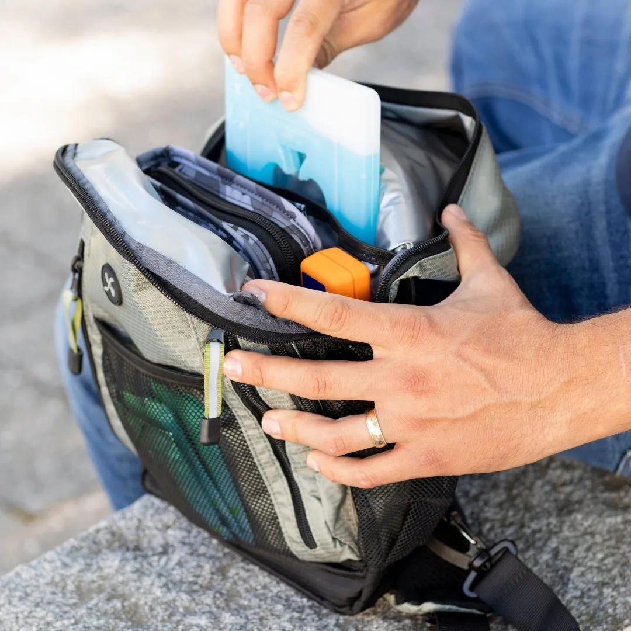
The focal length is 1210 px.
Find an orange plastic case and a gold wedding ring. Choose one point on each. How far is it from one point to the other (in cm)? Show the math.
Orange plastic case: at (336, 274), depth ≈ 62.2 cm
Gold wedding ring: at (374, 428), depth ≈ 61.4 cm
Difference across the image ≈ 8.1 cm
Depth difference = 62.2 − 61.4 = 0.8 cm
Distance = √(difference across the image² + depth difference²) = √(8.1² + 0.8²) = 8.1 cm
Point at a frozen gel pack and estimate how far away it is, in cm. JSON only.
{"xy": [312, 145], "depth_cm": 67.2}
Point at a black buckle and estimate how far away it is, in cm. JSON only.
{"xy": [486, 563], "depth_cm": 66.7}
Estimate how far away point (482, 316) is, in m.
0.624
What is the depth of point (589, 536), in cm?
71.8
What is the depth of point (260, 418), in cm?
64.2
